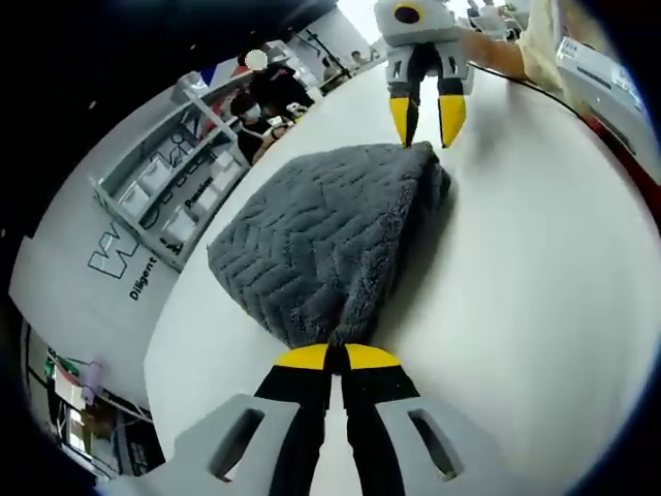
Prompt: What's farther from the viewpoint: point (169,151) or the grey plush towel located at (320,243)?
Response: point (169,151)

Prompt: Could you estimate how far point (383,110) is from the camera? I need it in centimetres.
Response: approx. 42.3 cm

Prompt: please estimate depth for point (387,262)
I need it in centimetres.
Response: approx. 12.8 cm

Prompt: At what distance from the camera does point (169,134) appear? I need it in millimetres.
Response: approx. 2051 mm

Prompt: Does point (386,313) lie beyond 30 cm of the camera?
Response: no

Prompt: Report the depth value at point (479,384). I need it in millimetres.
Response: approx. 81 mm

